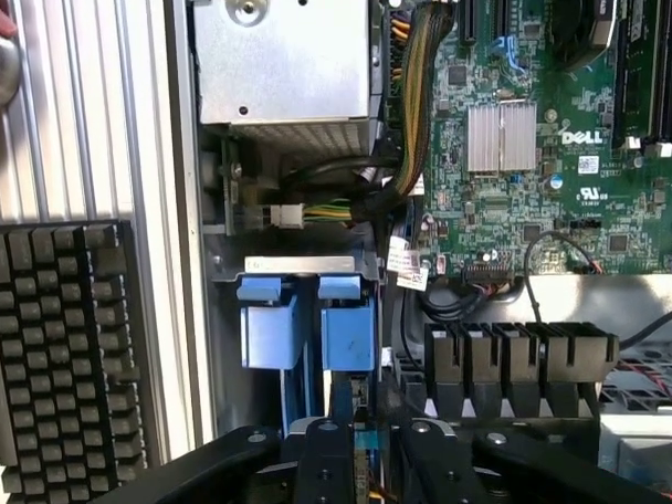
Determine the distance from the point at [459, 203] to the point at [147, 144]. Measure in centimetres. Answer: 24.1cm
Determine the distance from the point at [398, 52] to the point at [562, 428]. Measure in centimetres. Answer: 23.6cm
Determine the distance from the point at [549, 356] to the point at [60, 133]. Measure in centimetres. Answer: 38.3cm
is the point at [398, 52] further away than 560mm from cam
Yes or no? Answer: No
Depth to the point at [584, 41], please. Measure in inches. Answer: 9.1in
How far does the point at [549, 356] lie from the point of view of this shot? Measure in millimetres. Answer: 236mm
